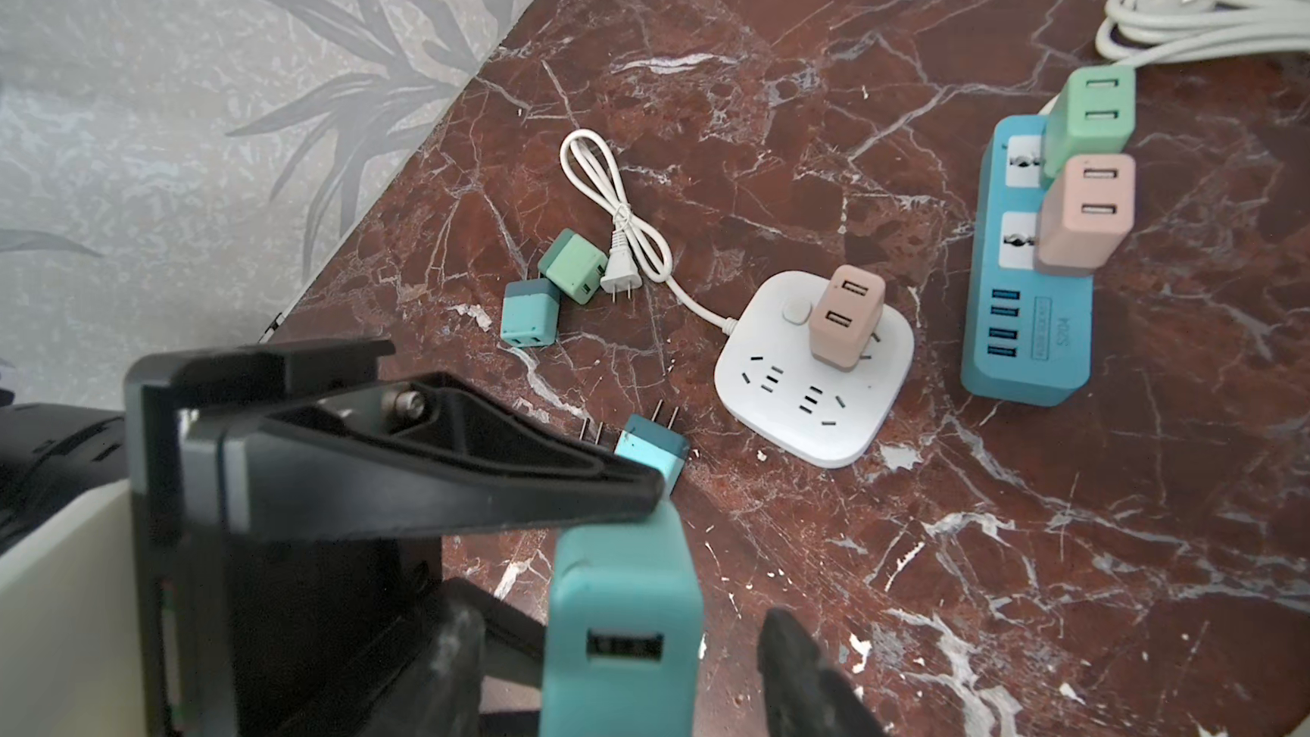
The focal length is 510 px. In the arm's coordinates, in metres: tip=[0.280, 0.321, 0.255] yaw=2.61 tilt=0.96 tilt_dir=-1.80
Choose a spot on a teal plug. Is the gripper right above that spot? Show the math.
Teal plug: at (575, 265)
Going straight down, the gripper lands at: (768, 602)
Offset right in the image ≈ -0.116 m
Offset up in the image ≈ 0.225 m
Image right, in the arm's axes = (cos(yaw), sin(yaw)) = (cos(2.61), sin(2.61)) = (-0.862, 0.507)
Image up, in the arm's axes = (-sin(yaw), cos(yaw)) = (-0.507, -0.862)
Move = offset right × image right + offset up × image up = -0.116 × (-0.862, 0.507) + 0.225 × (-0.507, -0.862) = (-0.014, -0.253) m
New position = tip + move = (0.280, 0.321) + (-0.014, -0.253) = (0.266, 0.068) m
Distance to move = √((-0.014)² + (-0.253)²) = 0.253 m
Lined up (within 0.02 m)? 0.253 ≥ 0.02, so no
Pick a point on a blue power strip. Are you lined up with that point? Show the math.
Blue power strip: at (1029, 312)
Going straight down, the gripper lands at: (768, 602)
Offset right in the image ≈ 0.158 m
Offset up in the image ≈ 0.132 m
Image right, in the arm's axes = (cos(yaw), sin(yaw)) = (cos(2.61), sin(2.61)) = (-0.862, 0.507)
Image up, in the arm's axes = (-sin(yaw), cos(yaw)) = (-0.507, -0.862)
Move = offset right × image right + offset up × image up = 0.158 × (-0.862, 0.507) + 0.132 × (-0.507, -0.862) = (-0.203, -0.034) m
New position = tip + move = (0.280, 0.321) + (-0.203, -0.034) = (0.077, 0.287) m
Distance to move = √((-0.203)² + (-0.034)²) = 0.206 m
Lined up (within 0.02 m)? 0.206 ≥ 0.02, so no
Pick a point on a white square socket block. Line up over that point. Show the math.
White square socket block: at (812, 407)
Going straight down, the gripper lands at: (768, 602)
Offset right in the image ≈ 0.041 m
Offset up in the image ≈ 0.097 m
Image right, in the arm's axes = (cos(yaw), sin(yaw)) = (cos(2.61), sin(2.61)) = (-0.862, 0.507)
Image up, in the arm's axes = (-sin(yaw), cos(yaw)) = (-0.507, -0.862)
Move = offset right × image right + offset up × image up = 0.041 × (-0.862, 0.507) + 0.097 × (-0.507, -0.862) = (-0.085, -0.063) m
New position = tip + move = (0.280, 0.321) + (-0.085, -0.063) = (0.195, 0.258) m
Distance to move = √((-0.085)² + (-0.063)²) = 0.106 m
Already lined up (within 0.02 m)? 0.106 ≥ 0.02, so no
